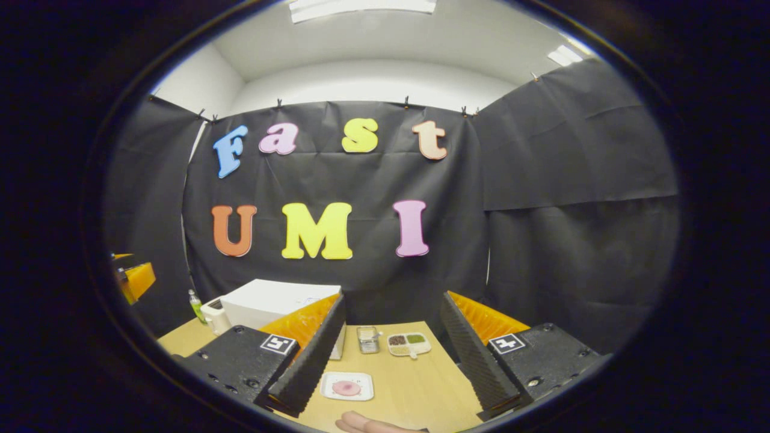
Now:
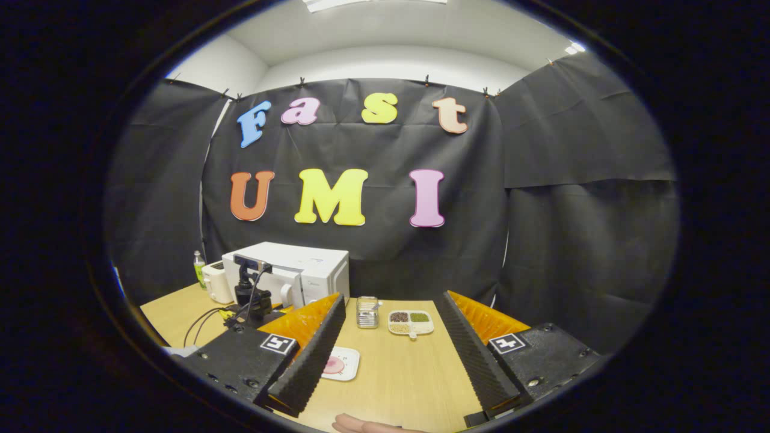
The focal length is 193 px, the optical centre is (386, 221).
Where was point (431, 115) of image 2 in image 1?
[411, 142]
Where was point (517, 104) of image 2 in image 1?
[497, 125]
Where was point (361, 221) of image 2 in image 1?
[348, 255]
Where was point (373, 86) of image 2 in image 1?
[352, 110]
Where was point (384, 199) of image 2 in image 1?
[370, 232]
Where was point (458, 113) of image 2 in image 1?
[438, 137]
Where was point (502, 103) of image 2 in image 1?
[480, 124]
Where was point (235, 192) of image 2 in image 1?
[217, 226]
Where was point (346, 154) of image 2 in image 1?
[328, 186]
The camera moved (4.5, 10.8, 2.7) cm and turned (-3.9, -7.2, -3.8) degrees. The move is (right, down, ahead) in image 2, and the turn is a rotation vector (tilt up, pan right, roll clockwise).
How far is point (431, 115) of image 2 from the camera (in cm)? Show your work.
In image 1: (411, 142)
Lens distortion: too large to triangulate
Depth ~ 88.9 cm
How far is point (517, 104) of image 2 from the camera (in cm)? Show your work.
In image 1: (497, 125)
Lens distortion: too large to triangulate
Depth ~ 67.2 cm
